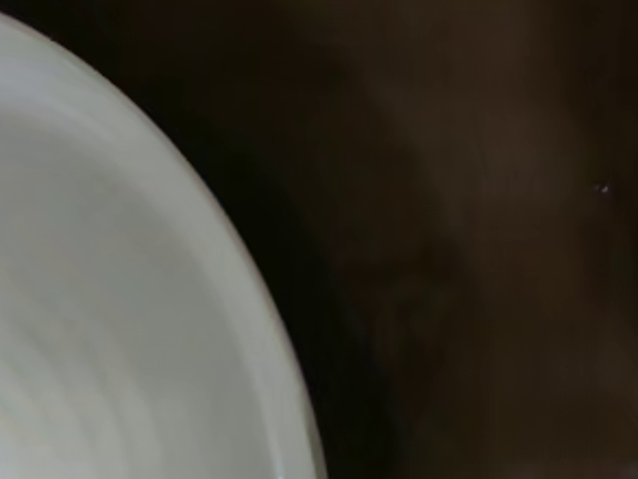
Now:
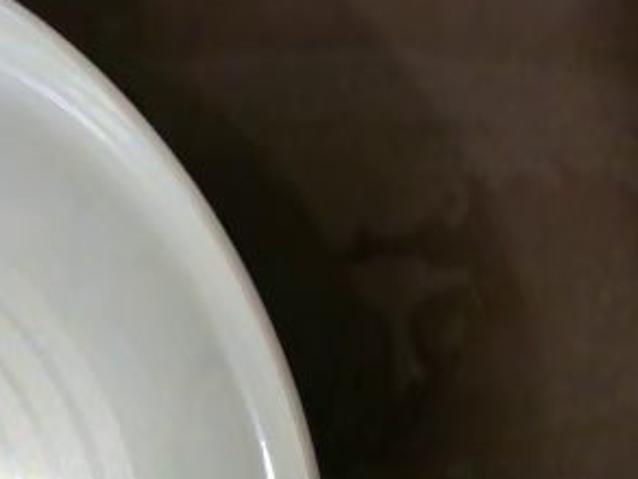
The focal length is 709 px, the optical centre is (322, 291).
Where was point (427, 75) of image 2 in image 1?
[403, 114]
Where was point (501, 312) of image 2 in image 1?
[462, 303]
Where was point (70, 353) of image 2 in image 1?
[107, 339]
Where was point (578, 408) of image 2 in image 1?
[522, 379]
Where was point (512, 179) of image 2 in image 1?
[470, 197]
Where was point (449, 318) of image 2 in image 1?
[420, 308]
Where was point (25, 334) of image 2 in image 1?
[68, 323]
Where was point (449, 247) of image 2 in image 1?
[420, 251]
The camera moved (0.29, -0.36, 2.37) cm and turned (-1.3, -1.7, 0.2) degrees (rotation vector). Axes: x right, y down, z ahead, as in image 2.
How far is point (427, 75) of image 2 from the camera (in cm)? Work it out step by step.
In image 1: (403, 114)
Lens distortion: small
Without the rotation = (403, 114) rotated by (1.3, 1.7, -0.2) degrees = (424, 96)
Shift in y = 96 - 75 = 21 px
Pixels from centre = 96 - 291 = -195 px
Depth = (focal length × move down - pixels from centre × move ahead) / shift = (709 × (-0.36) - (-195) × 2.37) / 21 = (-255.24 - (-462.15)) / 21 = 206.91 / 21 = 9.9 cm
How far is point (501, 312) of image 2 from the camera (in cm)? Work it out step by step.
In image 1: (462, 303)
Lens distortion: small
Without the rotation = (462, 303) rotated by (1.3, 1.7, -0.2) degrees = (484, 286)
Shift in y = 286 - 312 = -26 px
Pixels from centre = 286 - 291 = -5 px
Depth = (focal length × move down - pixels from centre × move ahead) / shift = (709 × (-0.36) - (-5) × 2.37) / (-26) = (-255.24 - (-11.85)) / (-26) = -243.39 / (-26) = 9.4 cm
